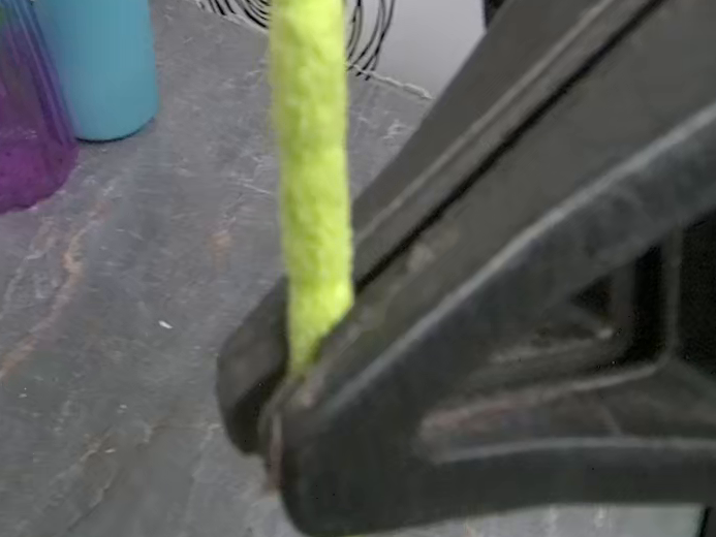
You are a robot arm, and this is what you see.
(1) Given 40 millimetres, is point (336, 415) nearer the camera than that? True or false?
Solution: false
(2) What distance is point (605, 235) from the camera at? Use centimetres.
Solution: 7.2 centimetres
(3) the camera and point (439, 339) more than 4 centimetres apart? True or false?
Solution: true
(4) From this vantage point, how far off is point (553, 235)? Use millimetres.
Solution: 70 millimetres
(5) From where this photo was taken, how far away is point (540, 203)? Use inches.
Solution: 2.8 inches
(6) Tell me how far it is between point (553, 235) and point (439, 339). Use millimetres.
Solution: 14 millimetres
